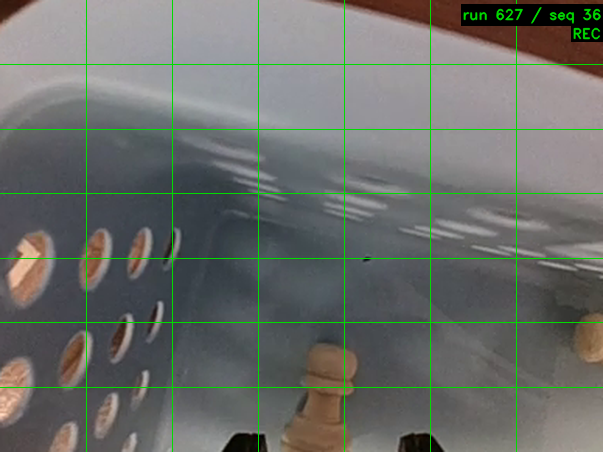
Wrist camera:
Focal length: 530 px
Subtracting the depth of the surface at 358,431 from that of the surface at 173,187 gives -0.031 m.
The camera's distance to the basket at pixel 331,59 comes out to 0.036 m.
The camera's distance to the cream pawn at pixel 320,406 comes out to 0.115 m.
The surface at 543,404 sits 0.116 m from the camera.
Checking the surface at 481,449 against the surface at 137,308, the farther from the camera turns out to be the surface at 481,449.
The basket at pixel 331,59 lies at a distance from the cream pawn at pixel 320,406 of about 0.095 m.
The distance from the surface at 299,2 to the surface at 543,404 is 0.117 m.
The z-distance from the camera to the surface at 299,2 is 0.036 m.
